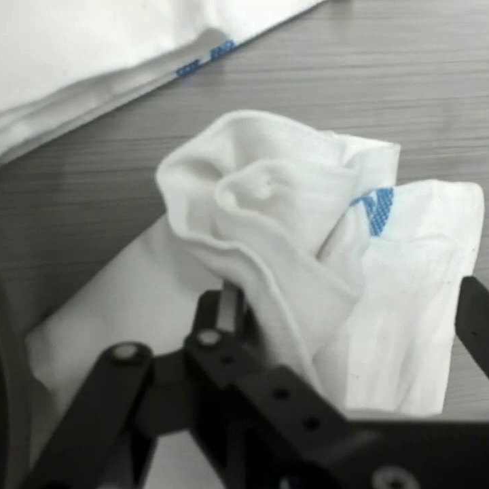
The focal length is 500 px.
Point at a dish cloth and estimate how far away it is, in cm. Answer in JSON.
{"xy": [343, 248], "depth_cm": 16.1}
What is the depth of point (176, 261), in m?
0.187
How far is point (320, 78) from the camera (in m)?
0.199
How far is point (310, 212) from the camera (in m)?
0.153
